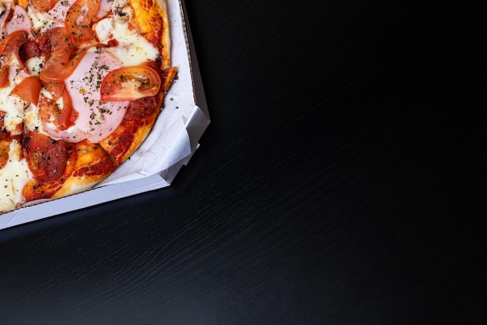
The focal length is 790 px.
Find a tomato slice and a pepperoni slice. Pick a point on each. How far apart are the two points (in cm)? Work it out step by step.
Tomato slice: at (130, 83), depth: about 75.2 cm
Pepperoni slice: at (45, 156), depth: about 77.2 cm
Gap across the image: about 11.0 cm
Depth gap = 77.2 - 75.2 = 2.0 cm
Distance = sqrt(gap across the image^2 + depth gap^2) = sqrt(11.0^2 + 2.0^2) = 11.2 cm
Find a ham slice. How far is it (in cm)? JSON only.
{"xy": [90, 101], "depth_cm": 77.1}
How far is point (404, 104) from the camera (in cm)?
73.5
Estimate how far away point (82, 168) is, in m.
0.761
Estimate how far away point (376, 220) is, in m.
0.712
